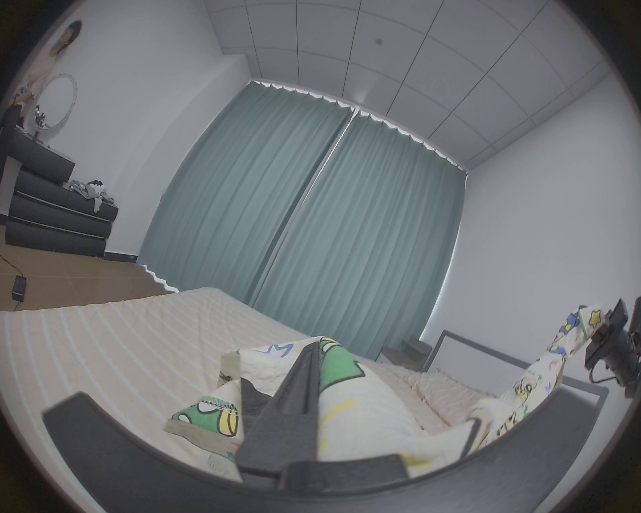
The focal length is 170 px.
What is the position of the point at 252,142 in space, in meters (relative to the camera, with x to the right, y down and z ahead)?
(-0.753, -1.272, 1.653)

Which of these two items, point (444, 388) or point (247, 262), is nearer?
point (444, 388)

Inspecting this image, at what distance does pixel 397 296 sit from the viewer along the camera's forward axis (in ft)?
5.28

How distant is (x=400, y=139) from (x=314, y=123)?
104.9 centimetres

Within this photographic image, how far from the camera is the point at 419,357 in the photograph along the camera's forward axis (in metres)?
1.34

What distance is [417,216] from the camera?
1672 millimetres

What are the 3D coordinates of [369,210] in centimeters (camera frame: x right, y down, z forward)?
(49.0, -44.9, 165.1)

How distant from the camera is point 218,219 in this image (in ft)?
5.23

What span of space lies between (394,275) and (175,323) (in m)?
1.71

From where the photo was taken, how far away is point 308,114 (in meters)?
1.71

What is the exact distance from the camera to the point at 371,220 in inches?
64.74

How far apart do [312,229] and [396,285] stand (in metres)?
0.98

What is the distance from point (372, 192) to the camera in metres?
1.67

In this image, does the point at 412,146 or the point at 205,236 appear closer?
the point at 205,236

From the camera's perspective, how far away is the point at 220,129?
1.64 metres

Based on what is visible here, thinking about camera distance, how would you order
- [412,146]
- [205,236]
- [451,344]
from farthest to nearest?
[412,146] > [205,236] > [451,344]

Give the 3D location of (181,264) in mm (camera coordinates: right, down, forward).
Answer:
(-1492, 92, 1549)

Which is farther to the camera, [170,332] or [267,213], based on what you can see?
[267,213]

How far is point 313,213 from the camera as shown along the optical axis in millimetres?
1616

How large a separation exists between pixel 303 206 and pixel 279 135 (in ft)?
3.08

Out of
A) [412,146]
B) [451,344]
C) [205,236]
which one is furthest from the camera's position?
[412,146]

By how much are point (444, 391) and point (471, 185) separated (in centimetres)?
223.9

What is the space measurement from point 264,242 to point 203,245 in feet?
2.22
